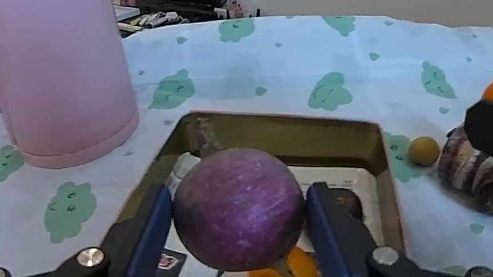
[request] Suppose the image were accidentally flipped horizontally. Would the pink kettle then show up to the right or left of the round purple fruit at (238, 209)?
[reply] Right.
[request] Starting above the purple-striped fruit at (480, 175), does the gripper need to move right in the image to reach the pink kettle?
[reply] No.
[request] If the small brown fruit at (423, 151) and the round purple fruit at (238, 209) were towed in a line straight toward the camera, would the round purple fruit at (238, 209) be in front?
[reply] Yes.
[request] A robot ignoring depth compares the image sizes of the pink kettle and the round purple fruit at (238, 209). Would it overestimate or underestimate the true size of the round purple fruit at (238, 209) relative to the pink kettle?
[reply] Overestimate.
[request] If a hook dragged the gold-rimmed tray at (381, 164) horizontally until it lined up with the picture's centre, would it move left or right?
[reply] Left.
